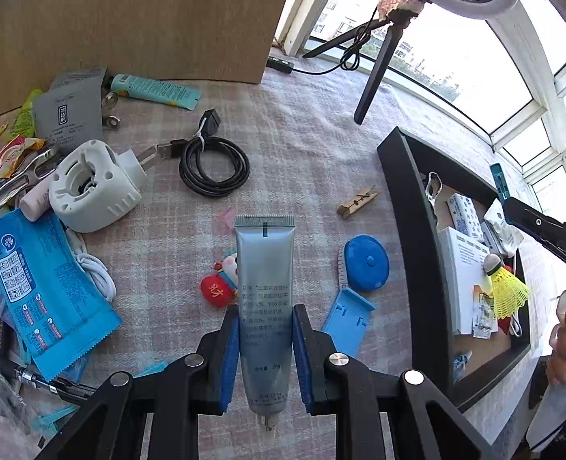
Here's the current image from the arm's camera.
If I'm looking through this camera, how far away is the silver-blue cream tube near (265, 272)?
109 millimetres
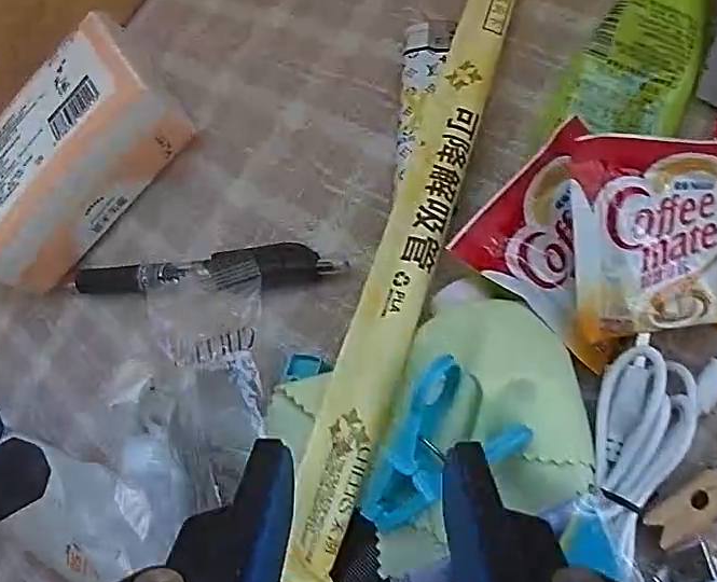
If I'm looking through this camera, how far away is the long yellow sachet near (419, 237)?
204 millimetres
